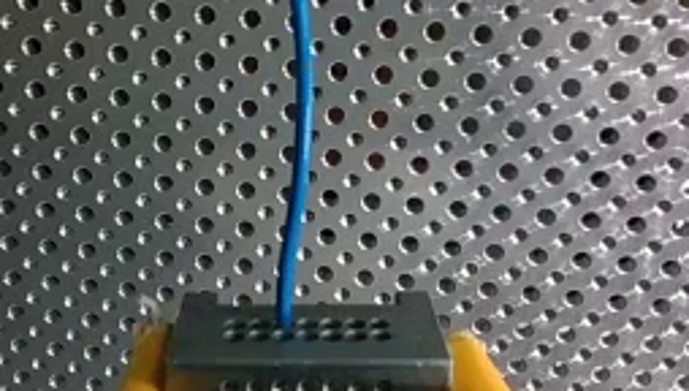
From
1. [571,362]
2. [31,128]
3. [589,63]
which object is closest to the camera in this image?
[589,63]

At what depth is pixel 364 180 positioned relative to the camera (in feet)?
1.256

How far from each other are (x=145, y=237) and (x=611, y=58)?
23.1 cm

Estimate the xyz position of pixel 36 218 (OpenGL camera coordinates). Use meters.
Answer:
(-0.153, -0.011, -0.399)

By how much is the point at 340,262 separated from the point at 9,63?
181 millimetres

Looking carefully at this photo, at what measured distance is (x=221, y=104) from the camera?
14.71 inches

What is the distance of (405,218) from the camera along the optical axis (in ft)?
1.273

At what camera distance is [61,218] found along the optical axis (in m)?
0.398

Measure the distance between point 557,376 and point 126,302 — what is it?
222 millimetres

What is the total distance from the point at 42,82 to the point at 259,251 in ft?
0.423

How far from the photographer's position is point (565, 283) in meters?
0.396

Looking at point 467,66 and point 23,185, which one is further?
point 23,185

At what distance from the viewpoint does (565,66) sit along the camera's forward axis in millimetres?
360

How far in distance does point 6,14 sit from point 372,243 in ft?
0.652

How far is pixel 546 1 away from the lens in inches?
13.81

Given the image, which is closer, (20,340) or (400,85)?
(400,85)

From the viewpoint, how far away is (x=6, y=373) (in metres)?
0.433

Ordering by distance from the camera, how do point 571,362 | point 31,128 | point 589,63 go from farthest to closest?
point 571,362, point 31,128, point 589,63

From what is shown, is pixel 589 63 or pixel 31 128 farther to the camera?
pixel 31 128

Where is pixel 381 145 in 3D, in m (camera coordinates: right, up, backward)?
(0.017, 0.023, -0.376)

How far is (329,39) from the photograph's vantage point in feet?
1.182

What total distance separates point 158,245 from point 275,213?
62mm

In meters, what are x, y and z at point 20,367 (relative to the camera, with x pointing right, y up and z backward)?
(-0.176, -0.093, -0.431)
